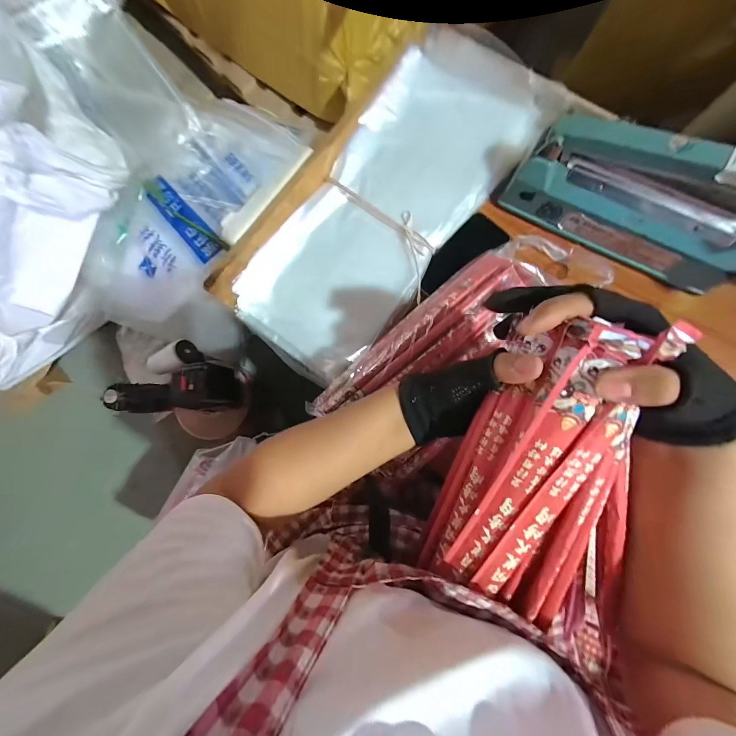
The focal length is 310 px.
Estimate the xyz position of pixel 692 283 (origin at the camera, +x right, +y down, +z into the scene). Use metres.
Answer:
(0.435, -0.113, 0.418)

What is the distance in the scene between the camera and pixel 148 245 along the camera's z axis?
2.281ft

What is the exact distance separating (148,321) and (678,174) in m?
1.022

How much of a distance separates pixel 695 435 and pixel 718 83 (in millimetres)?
657

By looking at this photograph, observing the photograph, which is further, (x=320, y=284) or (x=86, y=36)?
(x=86, y=36)

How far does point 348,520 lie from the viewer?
0.400 metres

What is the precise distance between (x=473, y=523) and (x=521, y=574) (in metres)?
0.070

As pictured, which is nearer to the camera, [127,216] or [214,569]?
[214,569]

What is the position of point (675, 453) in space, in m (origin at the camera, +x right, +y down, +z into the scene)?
(0.222, 0.062, 0.225)

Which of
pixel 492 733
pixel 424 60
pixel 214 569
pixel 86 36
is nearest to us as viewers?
pixel 492 733

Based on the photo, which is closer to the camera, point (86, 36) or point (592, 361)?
point (592, 361)

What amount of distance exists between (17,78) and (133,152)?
0.689ft

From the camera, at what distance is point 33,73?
635mm

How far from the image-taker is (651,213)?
380 mm

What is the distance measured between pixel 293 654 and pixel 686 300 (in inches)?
23.87

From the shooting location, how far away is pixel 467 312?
0.393 meters

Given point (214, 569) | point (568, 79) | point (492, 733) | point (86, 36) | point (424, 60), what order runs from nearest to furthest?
point (492, 733)
point (214, 569)
point (424, 60)
point (568, 79)
point (86, 36)

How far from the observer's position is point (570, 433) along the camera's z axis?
0.647ft

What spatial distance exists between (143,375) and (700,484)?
1088 millimetres

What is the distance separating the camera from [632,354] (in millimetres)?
176

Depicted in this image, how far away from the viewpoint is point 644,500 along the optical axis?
24.7 cm

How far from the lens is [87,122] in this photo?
695mm

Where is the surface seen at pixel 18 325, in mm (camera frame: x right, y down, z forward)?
(-796, -98, 706)
